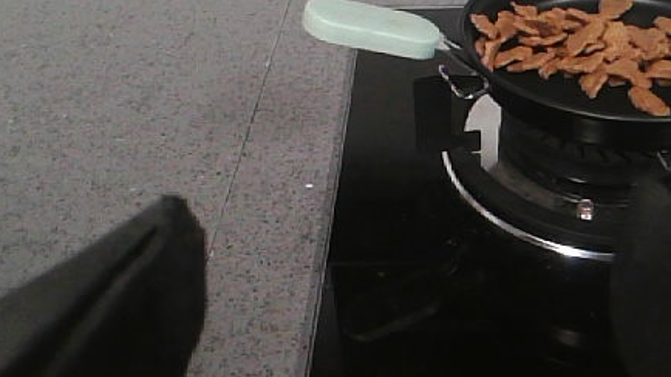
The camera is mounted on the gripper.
the pale green handle tip-to-tip length: 2.6 inches
